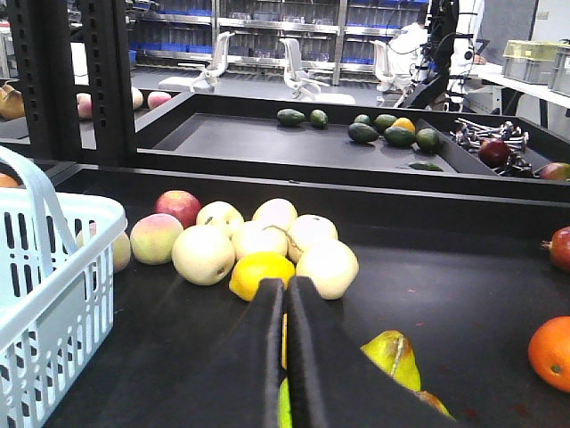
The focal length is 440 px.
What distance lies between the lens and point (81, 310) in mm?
426

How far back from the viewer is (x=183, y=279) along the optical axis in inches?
24.84

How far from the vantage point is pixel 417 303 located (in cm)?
61.1

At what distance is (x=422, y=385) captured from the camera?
1.557 ft

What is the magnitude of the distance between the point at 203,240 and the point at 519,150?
3.904ft

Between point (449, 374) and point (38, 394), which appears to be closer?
point (38, 394)

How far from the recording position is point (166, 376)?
0.464 m

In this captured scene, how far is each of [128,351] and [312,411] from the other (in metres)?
0.486

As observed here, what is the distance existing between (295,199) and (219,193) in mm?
143

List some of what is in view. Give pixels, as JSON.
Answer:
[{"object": "lemon", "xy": [262, 273]}]

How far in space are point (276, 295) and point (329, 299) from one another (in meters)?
0.506

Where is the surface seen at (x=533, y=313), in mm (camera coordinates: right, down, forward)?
(342, 154, 607)

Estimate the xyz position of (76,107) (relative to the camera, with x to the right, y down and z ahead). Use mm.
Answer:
(-421, -190, 906)

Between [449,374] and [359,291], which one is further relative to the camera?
[359,291]

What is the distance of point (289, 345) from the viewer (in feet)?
0.345

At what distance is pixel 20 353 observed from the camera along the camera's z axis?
0.339 metres

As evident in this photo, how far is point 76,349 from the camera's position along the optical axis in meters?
0.430

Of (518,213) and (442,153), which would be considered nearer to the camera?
(518,213)
